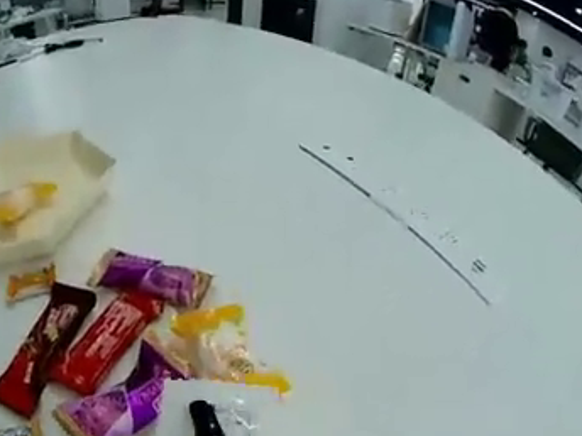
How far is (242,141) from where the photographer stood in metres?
0.44

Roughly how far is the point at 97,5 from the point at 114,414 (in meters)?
6.88

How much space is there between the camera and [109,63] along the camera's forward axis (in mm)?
738

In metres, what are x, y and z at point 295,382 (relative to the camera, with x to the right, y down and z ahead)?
(0.005, 0.100, 0.204)

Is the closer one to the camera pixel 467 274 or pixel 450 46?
pixel 467 274

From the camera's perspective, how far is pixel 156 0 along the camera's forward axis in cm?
551.0

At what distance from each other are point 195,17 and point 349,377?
1.76m

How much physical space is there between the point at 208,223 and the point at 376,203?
0.598ft

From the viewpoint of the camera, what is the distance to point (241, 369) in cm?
18.7

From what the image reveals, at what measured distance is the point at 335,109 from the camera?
60.4 cm

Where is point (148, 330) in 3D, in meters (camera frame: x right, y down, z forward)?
(-0.092, 0.072, 0.210)

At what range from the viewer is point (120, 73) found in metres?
0.66

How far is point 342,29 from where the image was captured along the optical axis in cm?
268.5

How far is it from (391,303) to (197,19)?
1634 mm

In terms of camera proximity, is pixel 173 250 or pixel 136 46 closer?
pixel 173 250

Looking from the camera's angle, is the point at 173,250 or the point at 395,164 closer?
the point at 173,250

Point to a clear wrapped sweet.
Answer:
(232, 425)

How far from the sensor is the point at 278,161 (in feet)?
1.36
